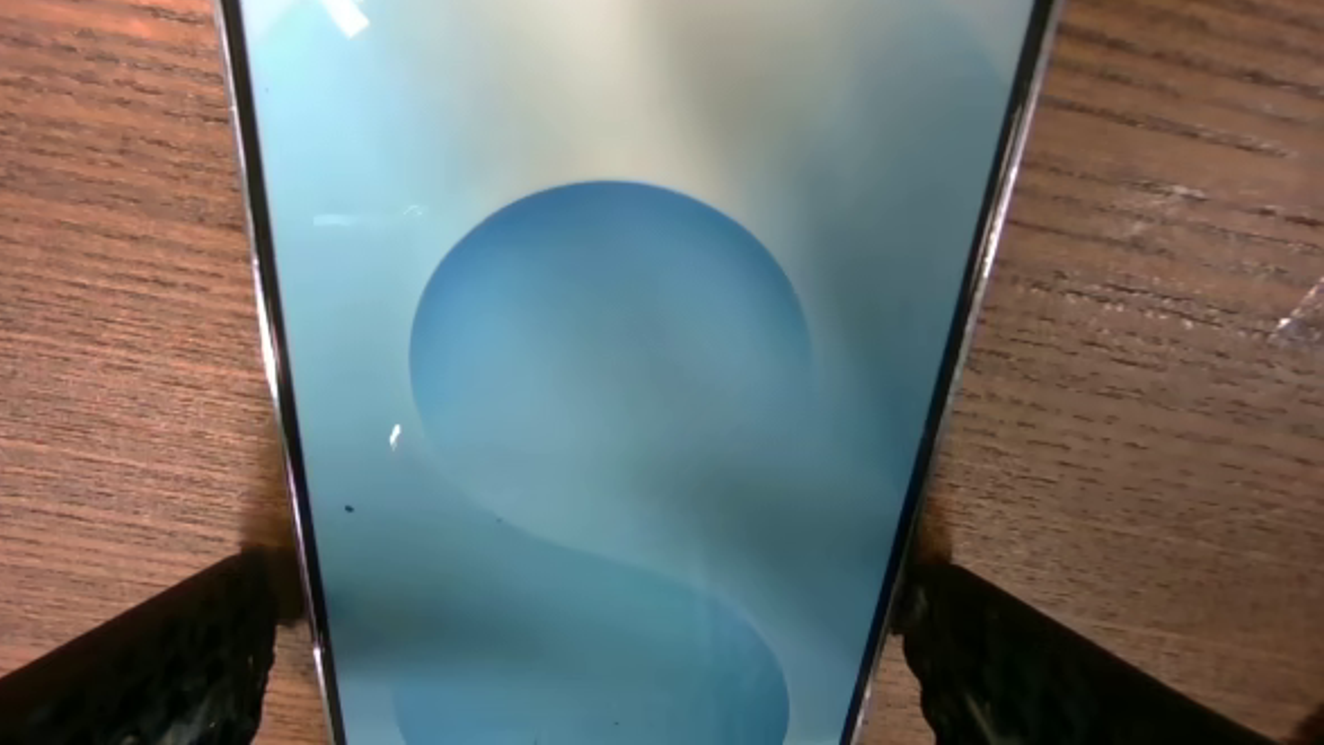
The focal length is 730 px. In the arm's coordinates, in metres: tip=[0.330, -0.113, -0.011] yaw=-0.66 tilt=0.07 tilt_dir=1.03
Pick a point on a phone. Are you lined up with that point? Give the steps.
Phone: at (625, 319)
Where the gripper would land: (596, 600)
Error right in the picture ≈ 0.004 m
Error up in the picture ≈ 0.041 m
Picture right, in the arm's axes = (cos(yaw), sin(yaw)) = (cos(-0.66), sin(-0.66)) = (0.790, -0.613)
Picture up, in the arm's axes = (-sin(yaw), cos(yaw)) = (0.613, 0.790)
Move = error right × picture right + error up × picture up = 0.004 × (0.790, -0.613) + 0.041 × (0.613, 0.790) = (0.028, 0.030) m
New position = tip + move = (0.330, -0.113) + (0.028, 0.030) = (0.358, -0.083) m
Distance to move = √(0.028² + 0.030²) = 0.041 m
Lined up (within 0.02 m)? 0.041 ≥ 0.02, so no
